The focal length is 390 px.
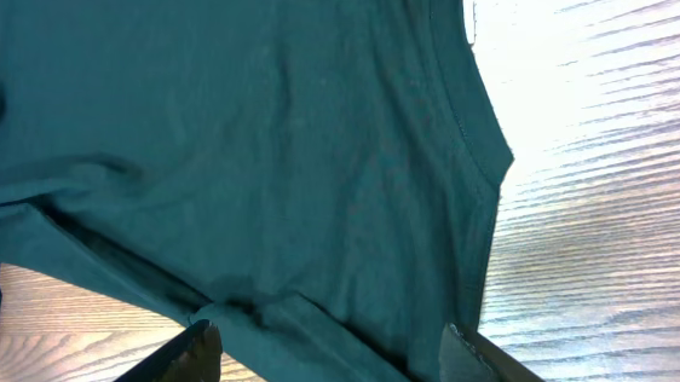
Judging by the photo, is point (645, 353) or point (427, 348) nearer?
point (645, 353)

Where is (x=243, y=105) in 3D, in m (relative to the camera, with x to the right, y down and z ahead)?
(-0.071, -0.063, 0.287)

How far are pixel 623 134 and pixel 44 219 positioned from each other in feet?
1.547

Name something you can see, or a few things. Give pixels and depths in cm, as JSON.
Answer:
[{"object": "collar", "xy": [474, 146], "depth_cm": 22.8}]

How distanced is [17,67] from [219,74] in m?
0.265

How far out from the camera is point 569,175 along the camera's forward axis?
0.697ft

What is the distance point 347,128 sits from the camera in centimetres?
25.7

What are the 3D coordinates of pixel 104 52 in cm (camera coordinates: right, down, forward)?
(-20.9, -12.3, 34.3)

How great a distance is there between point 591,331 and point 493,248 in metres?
0.066

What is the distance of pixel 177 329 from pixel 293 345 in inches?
4.89

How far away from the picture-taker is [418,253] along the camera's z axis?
246 mm

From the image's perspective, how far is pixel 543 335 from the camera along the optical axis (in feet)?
0.734

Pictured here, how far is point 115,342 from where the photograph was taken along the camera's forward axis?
372mm

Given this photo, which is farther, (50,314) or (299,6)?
(50,314)

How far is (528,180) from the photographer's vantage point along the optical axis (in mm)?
221

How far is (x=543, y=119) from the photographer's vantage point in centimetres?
21.5

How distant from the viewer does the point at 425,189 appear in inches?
9.48

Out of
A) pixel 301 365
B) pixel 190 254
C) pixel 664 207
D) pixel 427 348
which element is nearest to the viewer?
pixel 664 207
